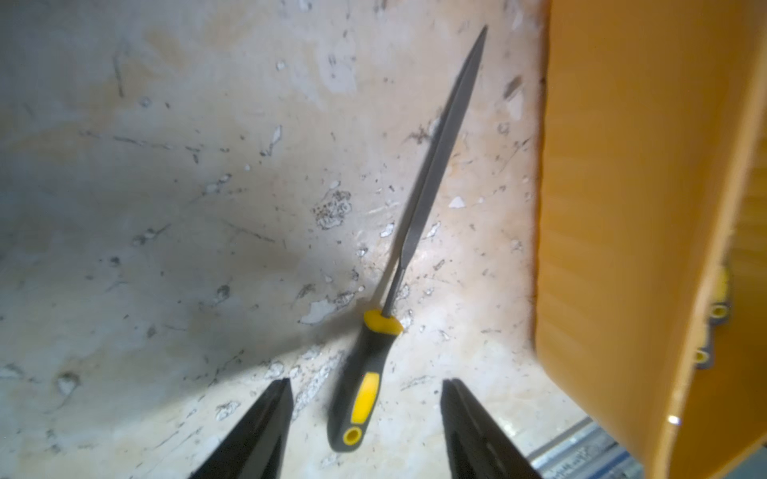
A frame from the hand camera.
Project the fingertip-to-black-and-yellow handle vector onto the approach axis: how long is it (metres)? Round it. 0.01 m in the pointing direction.
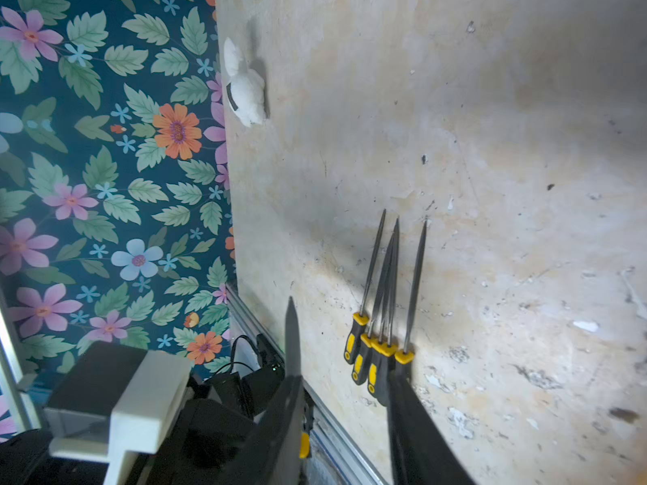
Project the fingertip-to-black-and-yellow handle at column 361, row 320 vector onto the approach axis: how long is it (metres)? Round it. 0.16 m in the pointing direction.
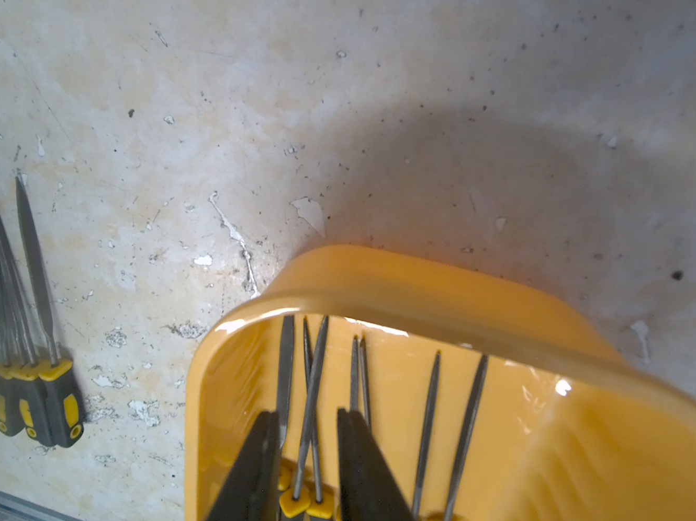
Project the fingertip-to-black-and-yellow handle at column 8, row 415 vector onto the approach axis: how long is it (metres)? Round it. 0.11 m in the pointing direction.
